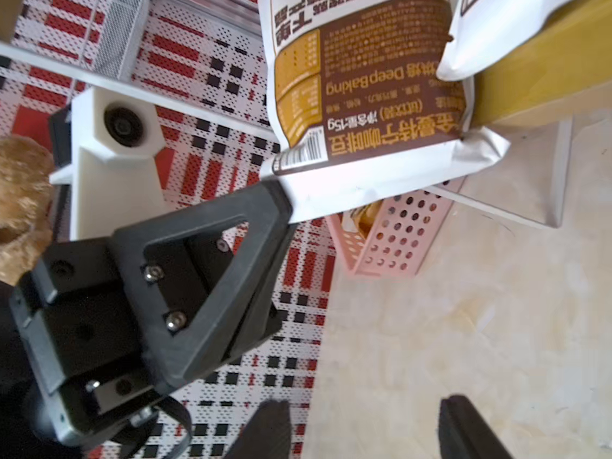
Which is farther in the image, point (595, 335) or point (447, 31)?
point (595, 335)

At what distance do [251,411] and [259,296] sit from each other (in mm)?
594

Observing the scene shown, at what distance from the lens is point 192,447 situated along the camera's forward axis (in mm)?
654

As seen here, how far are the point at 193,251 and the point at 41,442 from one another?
0.476 feet

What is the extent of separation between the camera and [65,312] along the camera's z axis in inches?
6.10

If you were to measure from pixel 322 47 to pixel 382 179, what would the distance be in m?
0.051

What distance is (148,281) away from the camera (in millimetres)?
162

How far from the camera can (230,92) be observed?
70.0 centimetres

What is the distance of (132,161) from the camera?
20.3 centimetres

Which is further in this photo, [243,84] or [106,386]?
[243,84]

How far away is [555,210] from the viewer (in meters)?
0.255

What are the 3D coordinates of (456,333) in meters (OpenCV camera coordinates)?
(0.147, 0.094, 0.336)

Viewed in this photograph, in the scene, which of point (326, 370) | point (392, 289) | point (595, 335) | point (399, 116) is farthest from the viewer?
point (326, 370)

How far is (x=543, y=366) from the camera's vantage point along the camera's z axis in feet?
0.799

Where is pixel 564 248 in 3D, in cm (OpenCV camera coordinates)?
(19.1, 1.3, 24.3)

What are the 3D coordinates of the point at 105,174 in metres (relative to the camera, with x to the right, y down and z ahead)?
(-0.095, -0.025, 0.193)

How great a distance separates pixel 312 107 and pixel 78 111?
0.411ft

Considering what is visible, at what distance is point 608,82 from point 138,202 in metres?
0.199

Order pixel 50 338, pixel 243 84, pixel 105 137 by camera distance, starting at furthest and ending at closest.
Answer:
pixel 243 84 > pixel 105 137 > pixel 50 338

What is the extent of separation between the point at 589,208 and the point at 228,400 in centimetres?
62.6

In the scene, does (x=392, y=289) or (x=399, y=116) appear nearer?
(x=399, y=116)

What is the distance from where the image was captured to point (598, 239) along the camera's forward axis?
0.722 ft

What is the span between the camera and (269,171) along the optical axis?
5.80 inches
